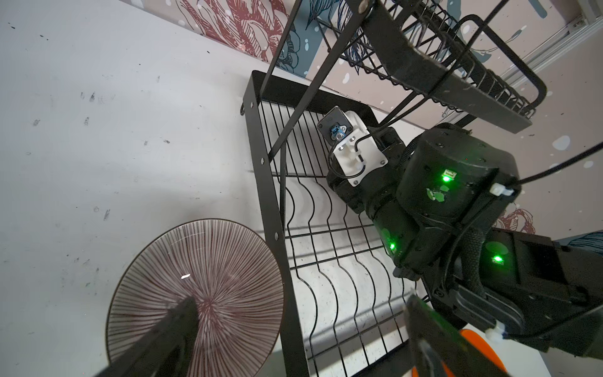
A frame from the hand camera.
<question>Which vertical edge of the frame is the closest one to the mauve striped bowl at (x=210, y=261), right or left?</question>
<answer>left</answer>
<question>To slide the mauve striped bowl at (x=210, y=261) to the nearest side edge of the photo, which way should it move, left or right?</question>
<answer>left</answer>
